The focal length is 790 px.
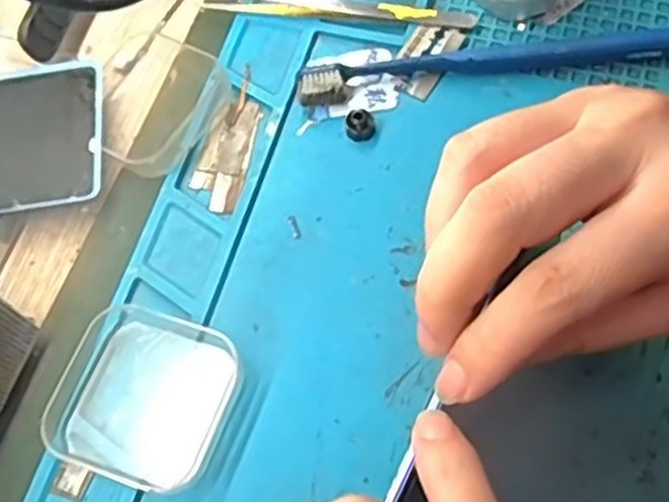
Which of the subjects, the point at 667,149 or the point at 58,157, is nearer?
the point at 667,149

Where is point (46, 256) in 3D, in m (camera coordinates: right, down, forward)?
(-0.125, 0.003, 0.351)

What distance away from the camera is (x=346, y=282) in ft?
1.065

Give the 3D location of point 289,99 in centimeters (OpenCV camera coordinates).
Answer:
(-2.0, -6.9, 36.1)

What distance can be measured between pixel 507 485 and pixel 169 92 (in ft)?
0.756

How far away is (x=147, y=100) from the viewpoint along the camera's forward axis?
376mm

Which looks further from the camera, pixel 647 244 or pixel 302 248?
pixel 302 248

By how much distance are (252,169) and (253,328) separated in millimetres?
73

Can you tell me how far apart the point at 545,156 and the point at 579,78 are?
0.555ft

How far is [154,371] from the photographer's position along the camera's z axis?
317 millimetres

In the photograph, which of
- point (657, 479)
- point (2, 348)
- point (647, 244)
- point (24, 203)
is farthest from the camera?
point (24, 203)

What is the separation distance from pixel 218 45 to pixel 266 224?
10.3 cm

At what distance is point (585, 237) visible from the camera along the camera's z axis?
198mm

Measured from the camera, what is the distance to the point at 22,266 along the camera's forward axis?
35.0 cm

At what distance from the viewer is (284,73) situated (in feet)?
1.207

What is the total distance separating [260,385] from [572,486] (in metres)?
0.125

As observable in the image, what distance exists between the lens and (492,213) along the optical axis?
0.199m

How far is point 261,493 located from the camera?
0.965ft

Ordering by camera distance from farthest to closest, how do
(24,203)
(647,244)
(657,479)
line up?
(24,203) > (657,479) > (647,244)

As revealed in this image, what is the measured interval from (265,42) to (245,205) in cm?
9.0

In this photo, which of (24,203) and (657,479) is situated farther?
(24,203)

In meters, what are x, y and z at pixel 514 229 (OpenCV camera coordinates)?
(0.046, -0.006, 0.199)

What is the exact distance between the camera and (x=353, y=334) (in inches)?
12.41
